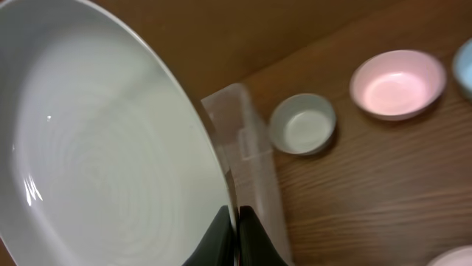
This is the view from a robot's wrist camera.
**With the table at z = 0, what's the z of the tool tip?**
348 millimetres

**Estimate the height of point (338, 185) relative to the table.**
0 millimetres

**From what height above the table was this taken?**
432 millimetres

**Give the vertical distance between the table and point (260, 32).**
99 millimetres

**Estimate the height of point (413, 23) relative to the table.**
0 millimetres

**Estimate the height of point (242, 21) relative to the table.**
146 millimetres

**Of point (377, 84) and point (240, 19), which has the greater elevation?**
Point (240, 19)

